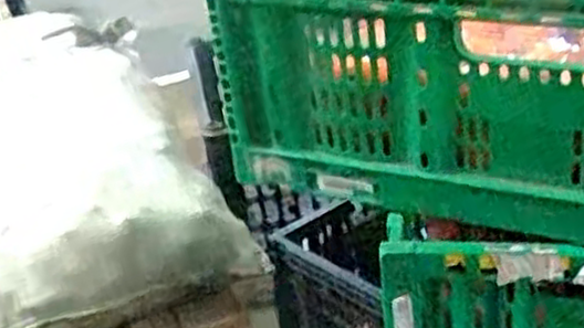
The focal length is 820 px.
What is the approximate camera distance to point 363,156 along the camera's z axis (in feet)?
2.367

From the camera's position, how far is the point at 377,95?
0.693 metres

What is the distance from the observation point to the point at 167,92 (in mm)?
1410

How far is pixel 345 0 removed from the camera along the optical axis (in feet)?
2.189

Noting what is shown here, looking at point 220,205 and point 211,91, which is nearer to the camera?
point 220,205

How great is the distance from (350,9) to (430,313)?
26.8 cm

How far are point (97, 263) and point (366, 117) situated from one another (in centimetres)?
46.7

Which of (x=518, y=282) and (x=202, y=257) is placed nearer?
(x=518, y=282)

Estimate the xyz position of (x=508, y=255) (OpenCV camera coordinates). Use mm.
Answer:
(175, 74, 645)

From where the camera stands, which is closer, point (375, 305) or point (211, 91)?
point (375, 305)

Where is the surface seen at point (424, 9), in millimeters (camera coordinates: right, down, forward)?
(103, -120, 636)

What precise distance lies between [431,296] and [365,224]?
43.3 centimetres

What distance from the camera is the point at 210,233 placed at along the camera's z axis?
3.625 feet

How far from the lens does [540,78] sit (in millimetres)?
619

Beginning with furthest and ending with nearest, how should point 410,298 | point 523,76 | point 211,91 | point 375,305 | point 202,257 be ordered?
point 211,91 → point 202,257 → point 375,305 → point 410,298 → point 523,76

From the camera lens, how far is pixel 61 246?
1064mm

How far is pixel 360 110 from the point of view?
0.708 metres

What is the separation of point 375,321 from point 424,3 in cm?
48.8

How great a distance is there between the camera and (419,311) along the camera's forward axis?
0.703 metres

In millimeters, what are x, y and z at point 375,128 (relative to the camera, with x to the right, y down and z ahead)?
(73, -31, 707)

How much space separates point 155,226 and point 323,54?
0.427m

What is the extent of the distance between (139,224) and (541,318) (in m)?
0.544

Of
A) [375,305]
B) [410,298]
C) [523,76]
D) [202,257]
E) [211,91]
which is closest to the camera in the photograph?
[523,76]
